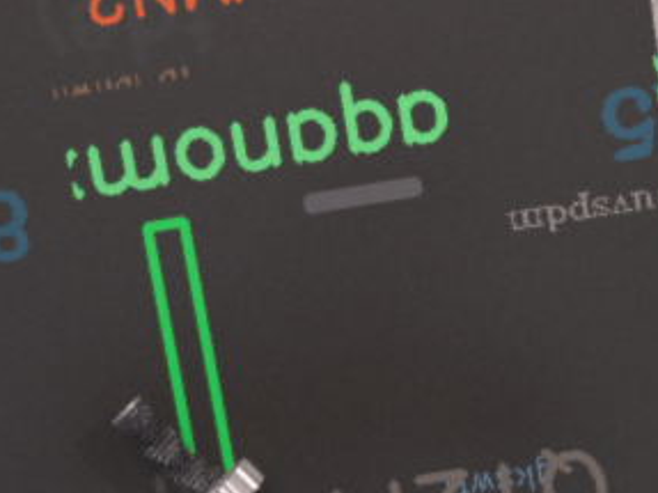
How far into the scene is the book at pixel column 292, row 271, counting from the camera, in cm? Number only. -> 19.1
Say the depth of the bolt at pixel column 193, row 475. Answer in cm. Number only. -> 18.5
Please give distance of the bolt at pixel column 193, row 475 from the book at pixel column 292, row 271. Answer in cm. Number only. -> 3.4
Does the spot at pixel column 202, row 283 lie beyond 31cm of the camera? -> Nope.
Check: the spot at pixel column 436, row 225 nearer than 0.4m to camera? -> Yep.
